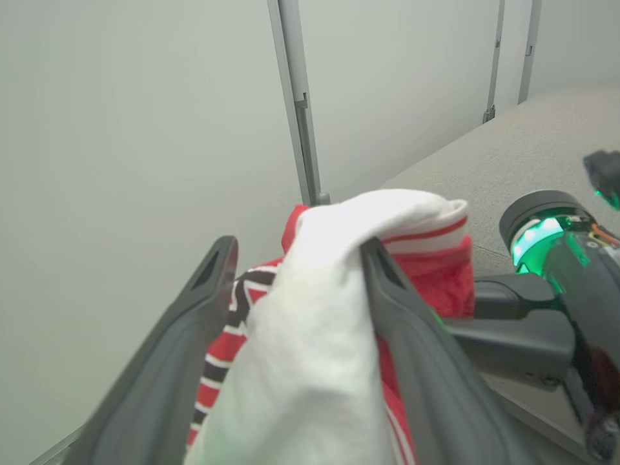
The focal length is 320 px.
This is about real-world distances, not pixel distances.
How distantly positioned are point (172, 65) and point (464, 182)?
1.697 ft

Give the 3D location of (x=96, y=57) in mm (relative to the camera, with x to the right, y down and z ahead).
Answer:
(-303, -249, 426)

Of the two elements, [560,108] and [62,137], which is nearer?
[62,137]

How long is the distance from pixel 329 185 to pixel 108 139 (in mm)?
533

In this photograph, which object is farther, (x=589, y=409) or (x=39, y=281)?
(x=39, y=281)

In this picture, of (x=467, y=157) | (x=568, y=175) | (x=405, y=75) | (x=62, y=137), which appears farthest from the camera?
(x=405, y=75)

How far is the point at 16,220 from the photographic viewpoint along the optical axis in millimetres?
420

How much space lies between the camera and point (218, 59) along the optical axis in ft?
1.790

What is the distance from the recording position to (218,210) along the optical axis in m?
0.638

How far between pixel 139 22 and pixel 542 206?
56.0 cm

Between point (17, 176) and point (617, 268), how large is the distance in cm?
59.5

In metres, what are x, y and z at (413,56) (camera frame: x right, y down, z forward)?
(0.309, -0.530, 0.928)

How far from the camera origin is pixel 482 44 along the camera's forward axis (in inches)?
47.49

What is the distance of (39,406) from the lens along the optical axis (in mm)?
511

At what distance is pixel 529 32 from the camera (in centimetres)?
121.1

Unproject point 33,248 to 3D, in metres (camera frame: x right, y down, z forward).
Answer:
(-0.403, 0.024, 0.444)

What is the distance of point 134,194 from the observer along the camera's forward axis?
51.9 centimetres

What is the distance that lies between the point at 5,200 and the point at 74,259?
0.406ft

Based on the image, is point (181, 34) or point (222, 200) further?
point (222, 200)

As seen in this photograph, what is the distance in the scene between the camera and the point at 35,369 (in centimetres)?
49.1

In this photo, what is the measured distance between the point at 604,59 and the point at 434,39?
0.644 meters

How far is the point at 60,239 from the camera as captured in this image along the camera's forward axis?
464mm

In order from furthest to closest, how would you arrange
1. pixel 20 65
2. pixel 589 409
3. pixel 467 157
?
pixel 467 157 → pixel 20 65 → pixel 589 409
